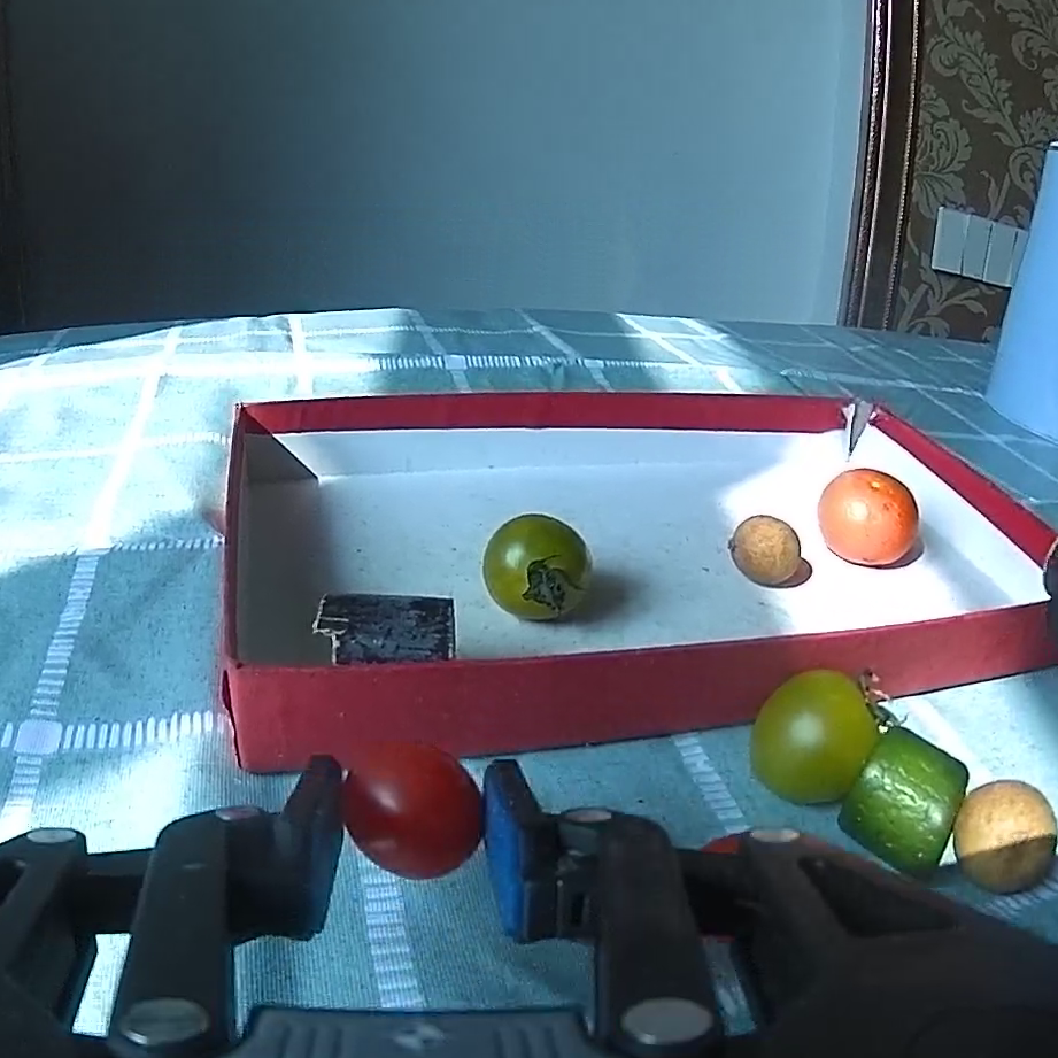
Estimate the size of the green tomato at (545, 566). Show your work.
Physical size ≈ 3.4 cm
Edge pixels: (483, 566), (591, 566)
Apparent size = 591 - 483 = 108 px
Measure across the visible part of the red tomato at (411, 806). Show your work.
Physical size ≈ 2.4 cm
Edge pixels: (411, 743), (411, 878)
Apparent size = 878 - 743 = 135 px
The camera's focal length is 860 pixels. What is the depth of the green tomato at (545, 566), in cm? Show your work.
Distance from the camera = focal length * physical size / apparent size = 860 * 3.4 / 108 = 27.1 cm
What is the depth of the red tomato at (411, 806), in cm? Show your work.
Distance from the camera = focal length * physical size / apparent size = 860 * 2.4 / 135 = 15.3 cm
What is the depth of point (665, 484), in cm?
37.0
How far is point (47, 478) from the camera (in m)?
0.358
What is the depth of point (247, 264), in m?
1.163
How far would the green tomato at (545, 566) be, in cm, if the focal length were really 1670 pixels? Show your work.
Distance from the camera = focal length * physical size / apparent size = 1670 * 3.4 / 108 = 52.6 cm
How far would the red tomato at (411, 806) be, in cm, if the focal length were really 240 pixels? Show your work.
Distance from the camera = focal length * physical size / apparent size = 240 * 2.4 / 135 = 4.3 cm
